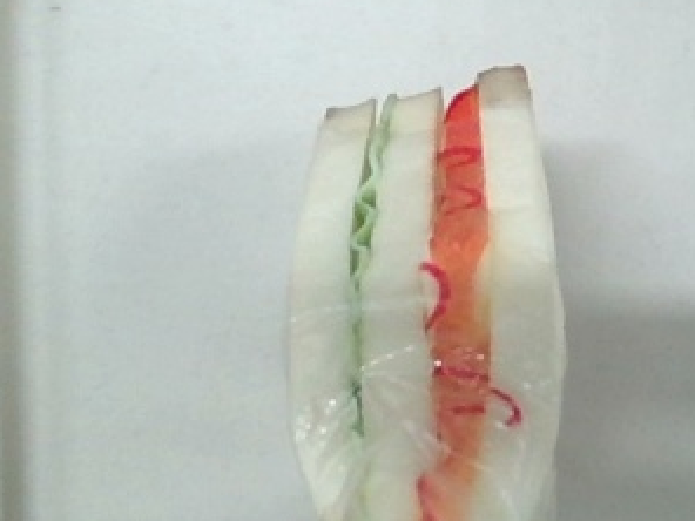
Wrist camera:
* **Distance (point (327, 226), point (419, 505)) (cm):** 6.0
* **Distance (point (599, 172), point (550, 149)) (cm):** 1.7
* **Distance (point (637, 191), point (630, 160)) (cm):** 0.9
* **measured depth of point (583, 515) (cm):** 28.0
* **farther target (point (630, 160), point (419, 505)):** point (630, 160)
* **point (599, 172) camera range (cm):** 26.8
